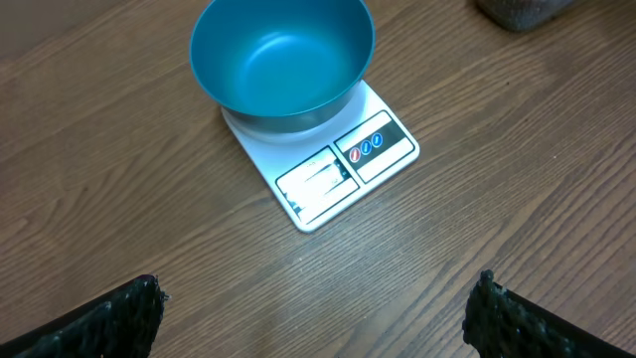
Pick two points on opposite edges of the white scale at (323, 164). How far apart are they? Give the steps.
Physical size ≈ 15.1 cm
Edge pixels: (262, 174), (379, 97)
Apparent size = sqrt((379 - 262)^2 + (174 - 97)^2) = 140 px
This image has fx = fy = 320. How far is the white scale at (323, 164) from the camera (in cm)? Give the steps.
Distance = focal length * physical size / apparent size = 320 * 15.1 / 140 = 34.5 cm
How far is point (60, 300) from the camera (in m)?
0.316
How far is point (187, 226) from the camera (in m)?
0.336
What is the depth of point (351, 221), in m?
0.327
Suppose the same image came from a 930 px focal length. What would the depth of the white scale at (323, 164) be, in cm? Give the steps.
Distance = focal length * physical size / apparent size = 930 * 15.1 / 140 = 100.3 cm
